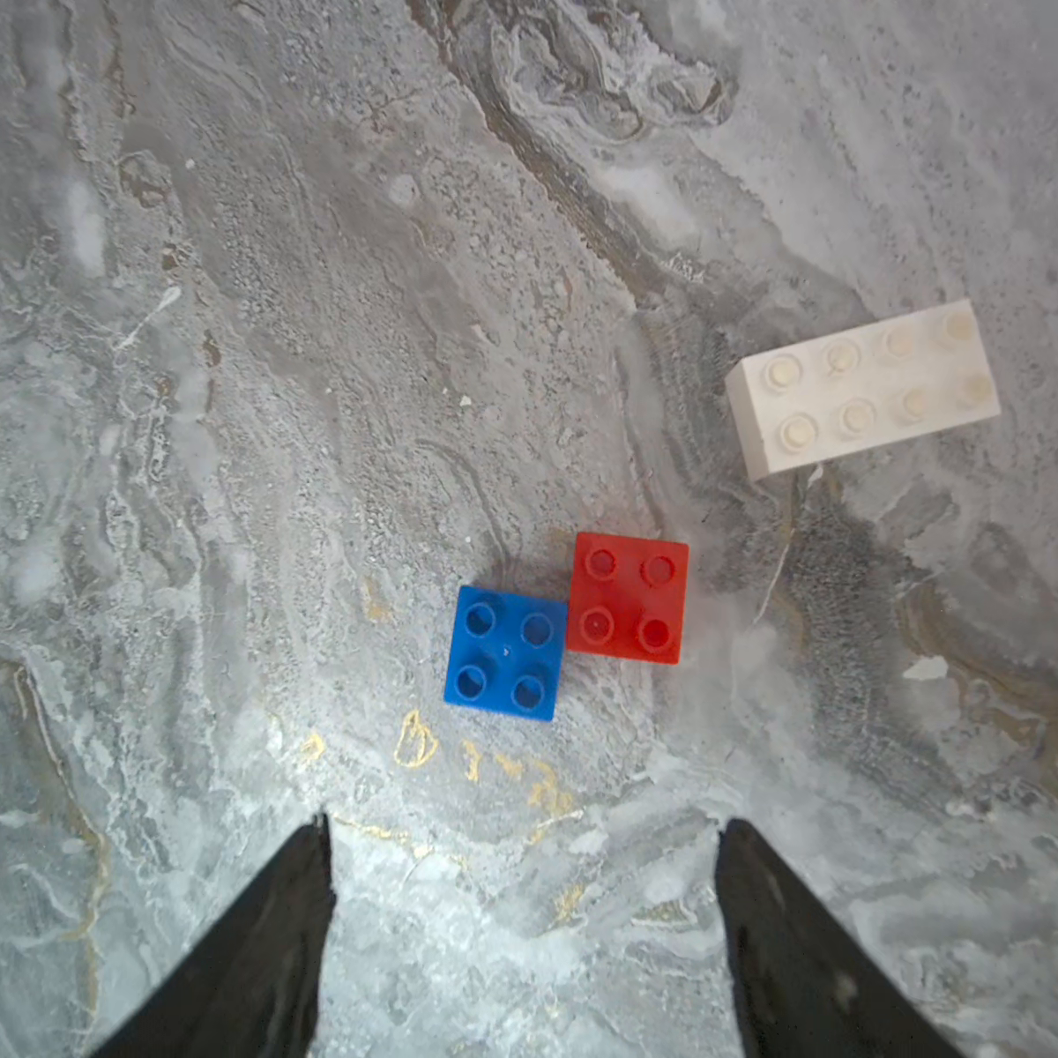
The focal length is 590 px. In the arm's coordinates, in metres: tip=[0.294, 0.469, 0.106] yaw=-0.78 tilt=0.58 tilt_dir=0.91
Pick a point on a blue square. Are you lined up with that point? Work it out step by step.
Blue square: pixel (504, 654)
Going straight down, the gripper lands at: (554, 731)
Offset right in the image ≈ -0.013 m
Offset up in the image ≈ 0.023 m
Image right, in the arm's axes = (cos(yaw), sin(yaw)) = (cos(-0.78), sin(-0.78)) = (0.711, -0.703)
Image up, in the arm's axes = (-sin(yaw), cos(yaw)) = (0.703, 0.711)
Move = offset right · image right + offset up · image up = -0.013 · (0.711, -0.703) + 0.023 · (0.703, 0.711) = (0.007, 0.025) m
New position = tip + move = (0.294, 0.469) + (0.007, 0.025) = (0.301, 0.494) m
Length of the move = √(0.007² + 0.025²) = 0.026 m
Lined up (within 0.02 m)? 0.026 ≥ 0.02, so no
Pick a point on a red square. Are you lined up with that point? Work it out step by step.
Red square: pixel (628, 596)
Going straight down, the gripper lands at: (554, 731)
Offset right in the image ≈ 0.022 m
Offset up in the image ≈ 0.039 m
Image right, in the arm's axes = (cos(yaw), sin(yaw)) = (cos(-0.78), sin(-0.78)) = (0.711, -0.703)
Image up, in the arm's axes = (-sin(yaw), cos(yaw)) = (0.703, 0.711)
Move = offset right · image right + offset up · image up = 0.022 · (0.711, -0.703) + 0.039 · (0.703, 0.711) = (0.043, 0.012) m
New position = tip + move = (0.294, 0.469) + (0.043, 0.012) = (0.337, 0.481) m
Length of the move = √(0.043² + 0.012²) = 0.045 m
Lined up (within 0.02 m)? 0.045 ≥ 0.02, so no
